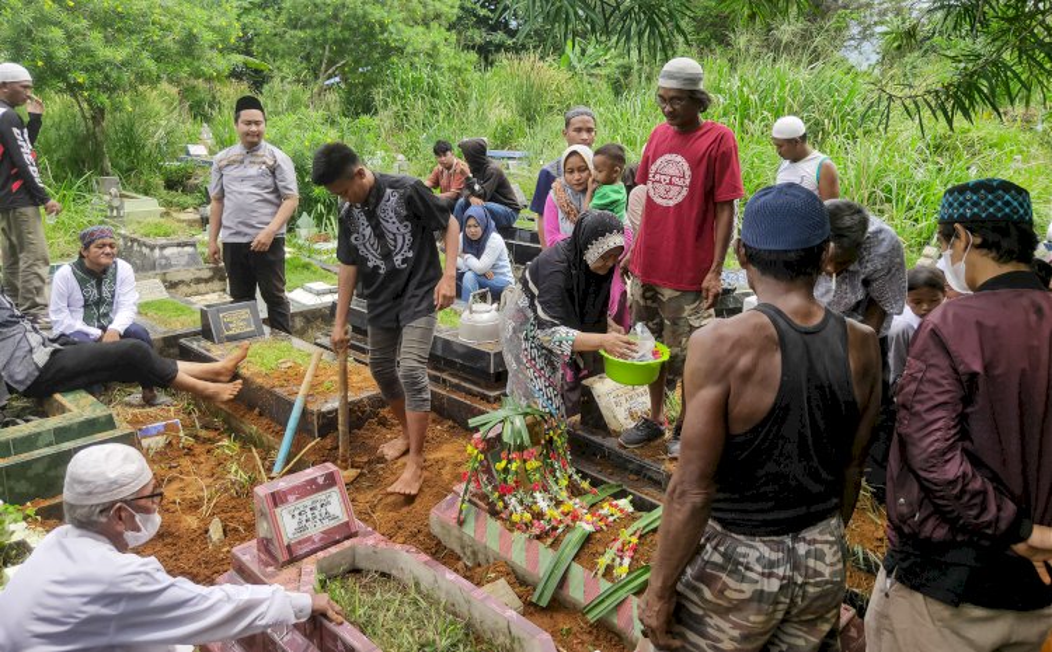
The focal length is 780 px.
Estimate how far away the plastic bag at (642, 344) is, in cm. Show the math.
Opposite edges: (640, 322), (645, 361)
Physical span ≈ 18.9 cm
Span in pixels = √((645 - 640)² + (361 - 322)²) = 39 px
Distance from the camera = focal length × physical span / span in pixels = 780 × 18.9 / 39 = 378.0 cm
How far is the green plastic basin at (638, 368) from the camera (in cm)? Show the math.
Opposite edges: (604, 369), (669, 357)
Physical span ≈ 31.3 cm
Span in pixels = √((669 - 604)² + (369 - 357)²) = 66 px
Distance from the camera = focal length × physical span / span in pixels = 780 × 31.3 / 66 = 369.9 cm
